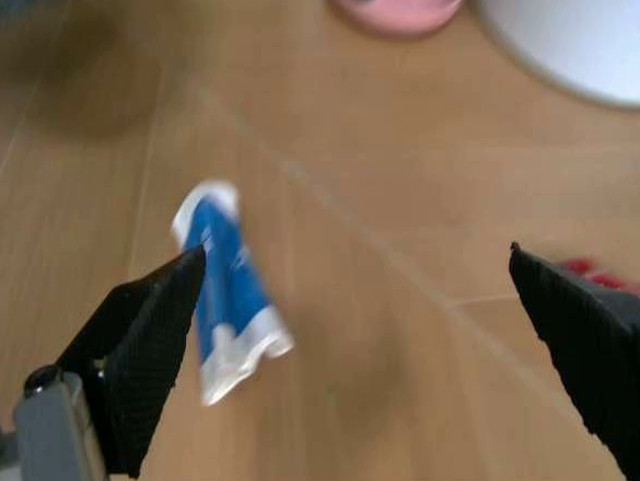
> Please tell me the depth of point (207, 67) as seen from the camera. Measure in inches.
19.0 inches.
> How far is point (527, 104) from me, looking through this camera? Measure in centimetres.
48.5 centimetres.
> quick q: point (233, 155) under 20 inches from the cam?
Yes.
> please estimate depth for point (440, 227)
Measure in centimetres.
38.8 centimetres.
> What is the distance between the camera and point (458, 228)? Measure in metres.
0.389 metres.
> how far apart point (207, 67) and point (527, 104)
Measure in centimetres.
43.7 centimetres.
